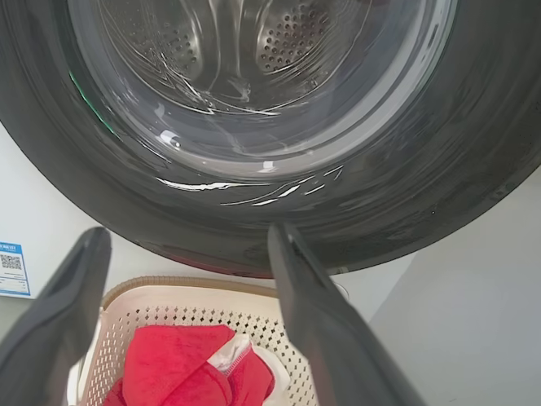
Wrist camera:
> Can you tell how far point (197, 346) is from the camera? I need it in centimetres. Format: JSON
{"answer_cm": 45.1}
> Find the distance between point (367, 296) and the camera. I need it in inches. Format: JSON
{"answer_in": 23.4}
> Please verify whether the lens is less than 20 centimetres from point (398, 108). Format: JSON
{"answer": false}
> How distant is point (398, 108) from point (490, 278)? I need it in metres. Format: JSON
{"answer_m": 0.708}
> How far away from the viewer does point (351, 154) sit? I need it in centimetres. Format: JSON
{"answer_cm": 44.7}
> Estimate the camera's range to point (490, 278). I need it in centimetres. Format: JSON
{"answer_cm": 98.1}
